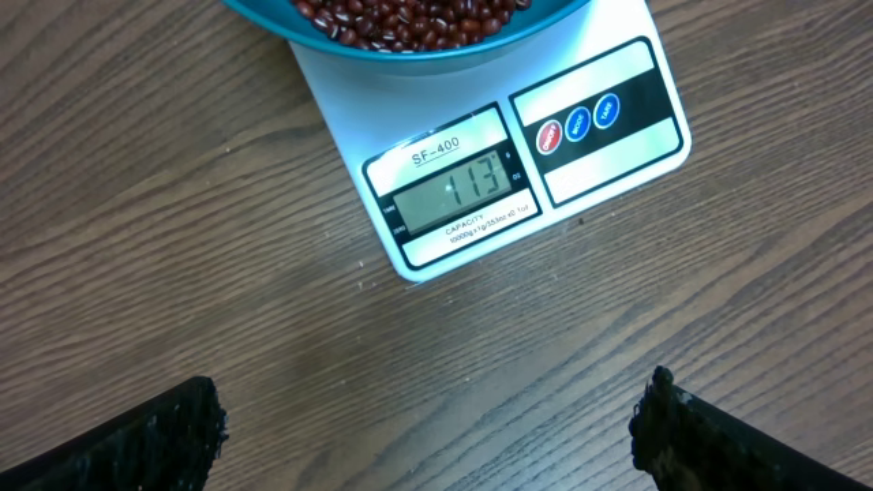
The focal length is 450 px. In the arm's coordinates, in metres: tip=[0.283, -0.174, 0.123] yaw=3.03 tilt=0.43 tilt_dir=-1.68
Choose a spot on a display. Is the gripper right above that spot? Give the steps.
Display: at (474, 182)
Spot straight below the gripper: (436, 306)
Offset right in the picture ≈ 0.016 m
Offset up in the picture ≈ 0.060 m
Picture right, in the arm's axes = (cos(yaw), sin(yaw)) = (cos(3.03), sin(3.03)) = (-0.994, 0.111)
Picture up, in the arm's axes = (-sin(yaw), cos(yaw)) = (-0.111, -0.994)
Move = offset right × picture right + offset up × picture up = 0.016 × (-0.994, 0.111) + 0.060 × (-0.111, -0.994) = (-0.023, -0.058) m
Goal = tip + move = (0.283, -0.174) + (-0.023, -0.058) = (0.260, -0.232) m
Distance to move = √((-0.023)² + (-0.058)²) = 0.062 m
Lined up (within 0.02 m)? 0.062 ≥ 0.02, so no
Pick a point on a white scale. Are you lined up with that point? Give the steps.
White scale: at (486, 149)
Spot straight below the gripper: (436, 306)
Offset right in the picture ≈ 0.022 m
Offset up in the picture ≈ 0.075 m
Picture right, in the arm's axes = (cos(yaw), sin(yaw)) = (cos(3.03), sin(3.03)) = (-0.994, 0.111)
Picture up, in the arm's axes = (-sin(yaw), cos(yaw)) = (-0.111, -0.994)
Move = offset right × picture right + offset up × picture up = 0.022 × (-0.994, 0.111) + 0.075 × (-0.111, -0.994) = (-0.030, -0.072) m
Goal = tip + move = (0.283, -0.174) + (-0.030, -0.072) = (0.253, -0.246) m
Distance to move = √((-0.030)² + (-0.072)²) = 0.078 m
Lined up (within 0.02 m)? 0.078 ≥ 0.02, so no
